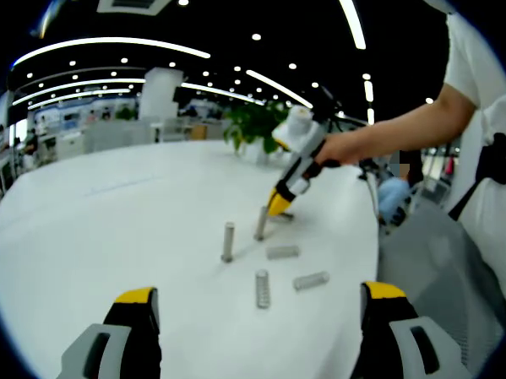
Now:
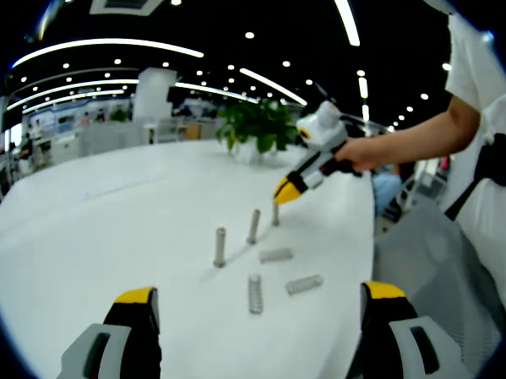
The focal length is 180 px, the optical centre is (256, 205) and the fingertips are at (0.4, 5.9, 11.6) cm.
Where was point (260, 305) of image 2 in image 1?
[267, 300]
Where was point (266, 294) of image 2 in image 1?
[273, 289]
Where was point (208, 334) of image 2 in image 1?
[213, 329]
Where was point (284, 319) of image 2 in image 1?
[290, 314]
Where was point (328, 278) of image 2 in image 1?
[334, 276]
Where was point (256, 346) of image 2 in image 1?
[262, 341]
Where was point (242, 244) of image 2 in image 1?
[249, 240]
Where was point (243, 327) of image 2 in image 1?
[248, 323]
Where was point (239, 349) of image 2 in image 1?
[245, 344]
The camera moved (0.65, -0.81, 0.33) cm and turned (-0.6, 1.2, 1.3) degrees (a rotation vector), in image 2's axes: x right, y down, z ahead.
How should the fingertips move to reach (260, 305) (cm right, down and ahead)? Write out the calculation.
Same point in image 1: (267, 300)
Lens distortion: too large to triangulate
Depth ≈ 18.4 cm
Right of the camera ≈ 0.4 cm
Down from the camera ≈ 11.6 cm
Offset = (right, down, depth) − fingertips = (0.4, 11.6, 18.4) − (0.4, 5.9, 11.6) = (0.0, 5.7, 6.8) cm
Would closing now pinch that exact spot? no
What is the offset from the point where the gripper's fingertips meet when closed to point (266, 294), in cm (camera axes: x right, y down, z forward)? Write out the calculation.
Same point in image 1: (273, 289)
Lens distortion: small
With the camera's turn undone = (273, 289) rotated by (0.6, -1.2, -1.3) degrees = (271, 286)
Disparity in y = 286 − 294 = -8 px, too small to triangulate
Depth ≈ 20.2 cm
Right of the camera ≈ 1.2 cm
Down from the camera ≈ 11.0 cm
Offset = (right, down, depth) − fingertips = (1.2, 11.0, 20.2) − (0.4, 5.9, 11.6) = (0.8, 5.1, 8.6) cm
Would closing now pinch that exact spot? no
